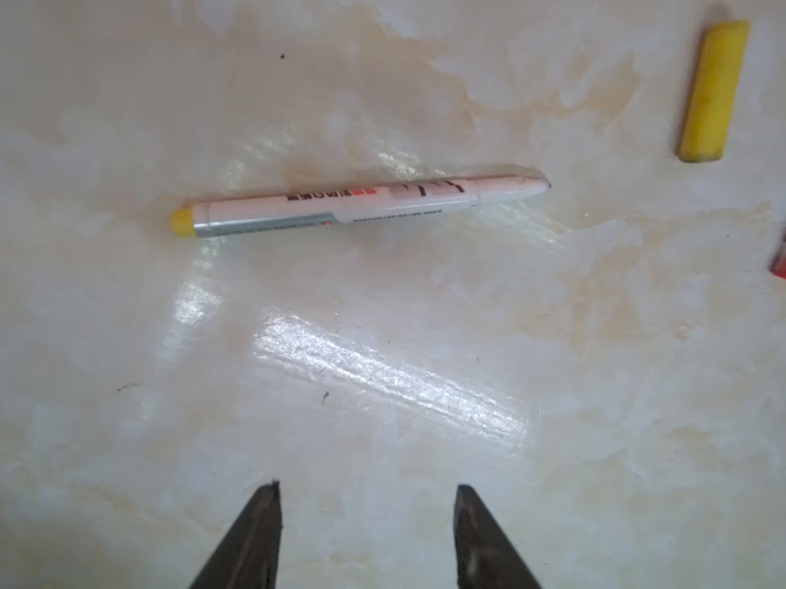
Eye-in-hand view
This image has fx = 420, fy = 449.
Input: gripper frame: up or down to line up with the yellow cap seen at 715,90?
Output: up
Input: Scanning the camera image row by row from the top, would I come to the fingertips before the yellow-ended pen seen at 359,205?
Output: no
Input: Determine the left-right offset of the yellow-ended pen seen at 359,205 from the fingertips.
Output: left by 0.1 inches
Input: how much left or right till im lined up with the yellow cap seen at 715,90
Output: right by 4.6 inches
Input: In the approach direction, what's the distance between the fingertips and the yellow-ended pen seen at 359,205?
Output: roughly 2.9 inches
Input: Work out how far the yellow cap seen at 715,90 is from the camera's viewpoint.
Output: roughly 5.5 inches
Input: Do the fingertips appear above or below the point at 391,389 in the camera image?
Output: below
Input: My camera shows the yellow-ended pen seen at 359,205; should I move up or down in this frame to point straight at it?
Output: up
